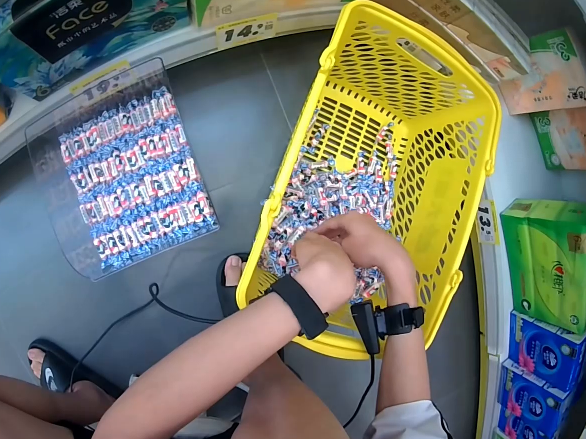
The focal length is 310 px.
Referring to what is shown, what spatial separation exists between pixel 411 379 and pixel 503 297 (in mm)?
454

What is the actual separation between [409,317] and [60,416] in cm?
51.4

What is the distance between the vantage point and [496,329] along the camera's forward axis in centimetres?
60.7

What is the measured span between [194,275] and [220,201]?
0.149 m

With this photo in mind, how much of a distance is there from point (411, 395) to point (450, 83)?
0.484 metres

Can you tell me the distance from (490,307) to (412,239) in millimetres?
329

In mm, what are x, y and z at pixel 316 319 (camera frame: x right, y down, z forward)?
(23, 93, 278)

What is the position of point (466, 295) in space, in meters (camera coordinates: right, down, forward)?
(0.471, 0.187, 0.715)

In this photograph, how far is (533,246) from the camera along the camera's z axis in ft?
1.625

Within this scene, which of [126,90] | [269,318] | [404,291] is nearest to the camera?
[269,318]

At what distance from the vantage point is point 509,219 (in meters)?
0.530

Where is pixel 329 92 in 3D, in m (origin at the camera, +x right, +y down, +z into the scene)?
(0.075, -0.259, 0.584)

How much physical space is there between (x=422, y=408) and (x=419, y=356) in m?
0.066

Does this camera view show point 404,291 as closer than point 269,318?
No

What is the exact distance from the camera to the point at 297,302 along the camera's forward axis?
0.277 metres

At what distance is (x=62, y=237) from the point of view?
1.533ft

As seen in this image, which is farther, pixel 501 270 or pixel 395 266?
pixel 501 270

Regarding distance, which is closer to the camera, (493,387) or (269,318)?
(269,318)

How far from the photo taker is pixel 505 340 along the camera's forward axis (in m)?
0.614

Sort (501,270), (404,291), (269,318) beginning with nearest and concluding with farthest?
(269,318) → (404,291) → (501,270)

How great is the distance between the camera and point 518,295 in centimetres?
57.5

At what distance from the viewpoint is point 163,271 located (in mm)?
550

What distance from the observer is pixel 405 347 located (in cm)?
33.3
